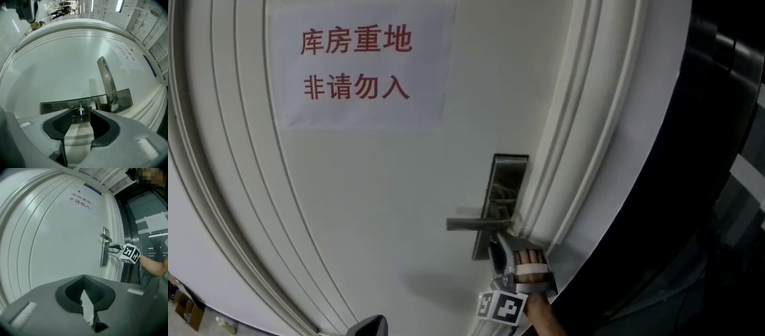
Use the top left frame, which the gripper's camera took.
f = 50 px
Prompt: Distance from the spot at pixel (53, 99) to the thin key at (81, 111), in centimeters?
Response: approximately 9.3 centimeters

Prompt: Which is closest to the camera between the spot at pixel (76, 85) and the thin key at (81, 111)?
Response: the thin key at (81, 111)

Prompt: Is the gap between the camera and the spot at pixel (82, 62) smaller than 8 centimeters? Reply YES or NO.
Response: NO

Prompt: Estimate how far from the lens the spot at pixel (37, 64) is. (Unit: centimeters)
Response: approximately 17.8 centimeters

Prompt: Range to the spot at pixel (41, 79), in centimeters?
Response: approximately 15.4 centimeters

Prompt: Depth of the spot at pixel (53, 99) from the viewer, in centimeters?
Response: approximately 13.7 centimeters

